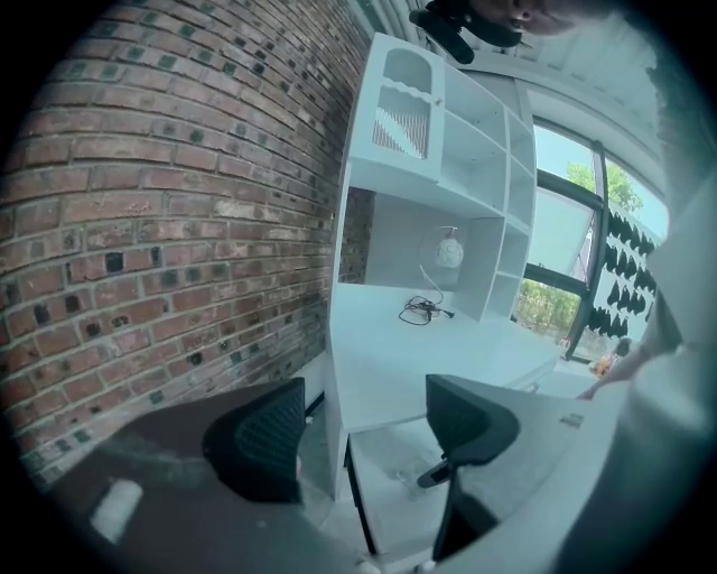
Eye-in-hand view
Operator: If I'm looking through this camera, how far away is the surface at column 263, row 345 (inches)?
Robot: approx. 22.6 in
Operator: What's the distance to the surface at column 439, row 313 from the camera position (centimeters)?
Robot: approx. 72.7 cm
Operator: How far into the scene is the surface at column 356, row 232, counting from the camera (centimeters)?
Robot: approx. 103.7 cm
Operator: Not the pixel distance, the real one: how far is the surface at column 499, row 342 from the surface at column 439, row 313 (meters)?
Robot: approx. 0.278 m
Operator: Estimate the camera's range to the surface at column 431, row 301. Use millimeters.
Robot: approx. 824 mm
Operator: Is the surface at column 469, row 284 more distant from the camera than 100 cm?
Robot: nope
